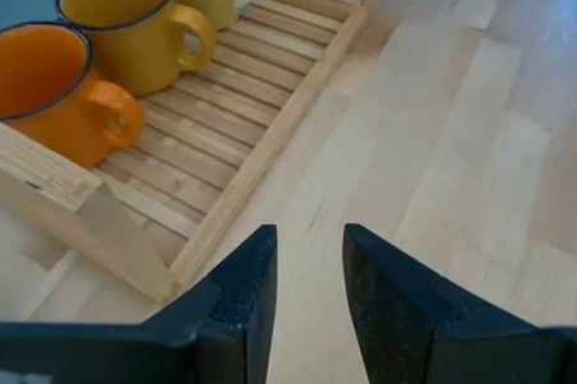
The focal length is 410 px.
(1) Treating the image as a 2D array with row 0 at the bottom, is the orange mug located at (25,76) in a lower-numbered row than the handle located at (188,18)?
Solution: yes
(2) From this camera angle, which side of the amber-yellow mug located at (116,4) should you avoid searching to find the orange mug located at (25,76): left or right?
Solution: right
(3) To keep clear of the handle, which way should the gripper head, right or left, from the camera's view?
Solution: right
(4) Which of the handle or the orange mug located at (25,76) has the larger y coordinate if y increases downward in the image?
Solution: the orange mug
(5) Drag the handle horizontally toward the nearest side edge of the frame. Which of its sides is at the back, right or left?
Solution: right
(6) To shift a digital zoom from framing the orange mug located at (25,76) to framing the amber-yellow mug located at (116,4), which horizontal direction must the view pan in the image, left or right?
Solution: right
